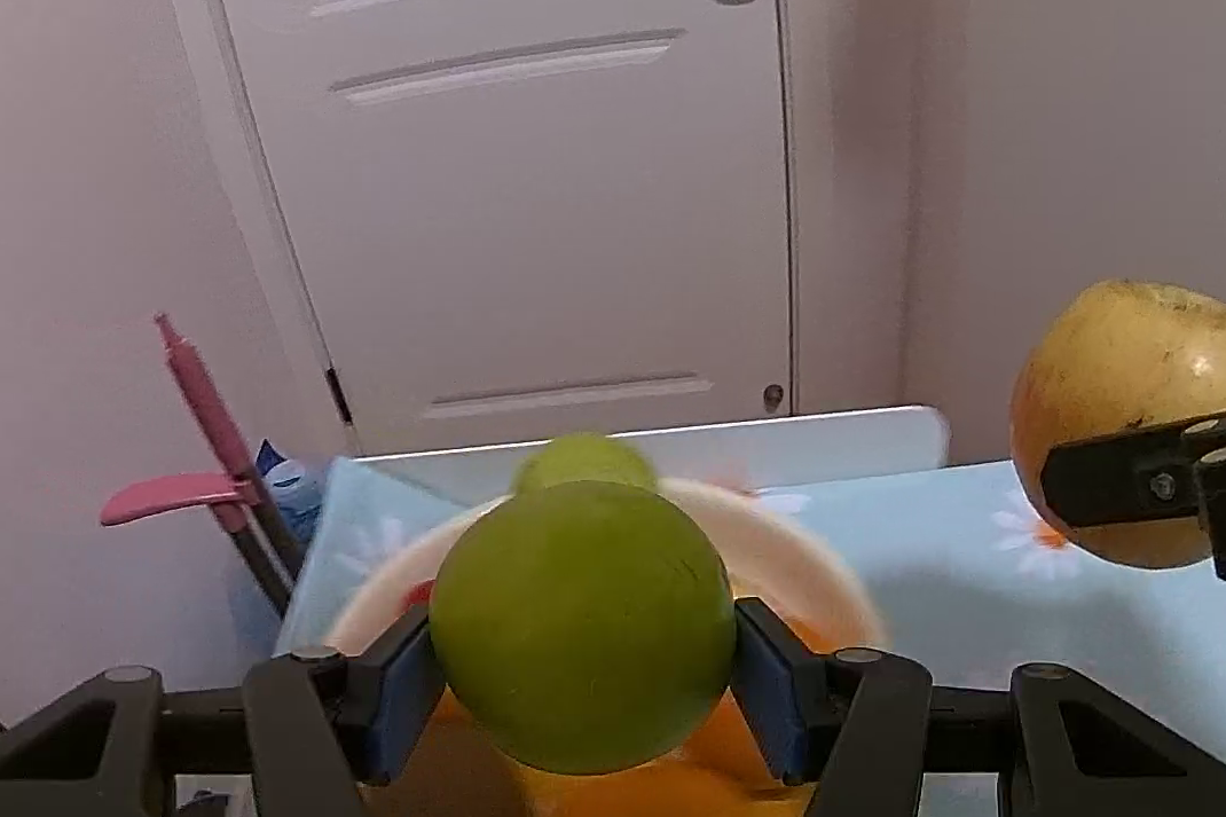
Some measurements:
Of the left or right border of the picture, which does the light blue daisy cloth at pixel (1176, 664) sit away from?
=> left
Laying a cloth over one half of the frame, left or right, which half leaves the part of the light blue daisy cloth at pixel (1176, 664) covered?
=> right
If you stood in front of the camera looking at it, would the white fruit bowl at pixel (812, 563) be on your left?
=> yes
